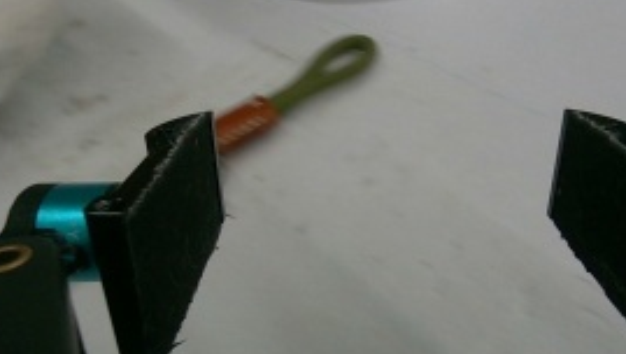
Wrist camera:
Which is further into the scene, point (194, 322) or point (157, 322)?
point (194, 322)

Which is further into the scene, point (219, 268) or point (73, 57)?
point (73, 57)

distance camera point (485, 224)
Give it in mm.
180 mm

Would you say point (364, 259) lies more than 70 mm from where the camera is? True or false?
true

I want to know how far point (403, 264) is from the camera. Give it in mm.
174 mm

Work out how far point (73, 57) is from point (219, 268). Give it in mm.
164 mm

